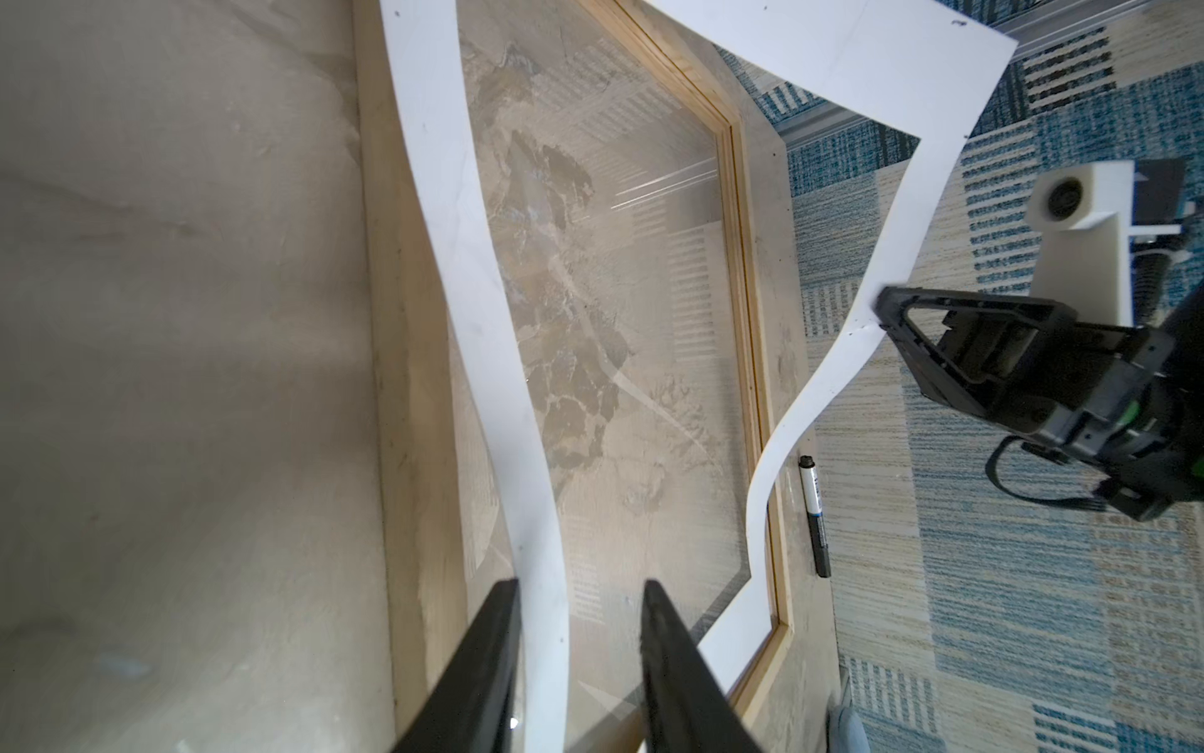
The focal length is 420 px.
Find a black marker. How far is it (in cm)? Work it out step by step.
Location: (809, 477)
Edge pixels: (805, 455), (825, 577)
Apparent size = √((825 - 805)² + (577 - 455)²) = 124 px
Real size ≈ 15.0 cm
Distance from the camera = focal length · real size / apparent size = 420 · 15.0 / 124 = 50.8 cm
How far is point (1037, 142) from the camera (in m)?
0.468
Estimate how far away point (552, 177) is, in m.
0.203
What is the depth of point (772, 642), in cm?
33.6
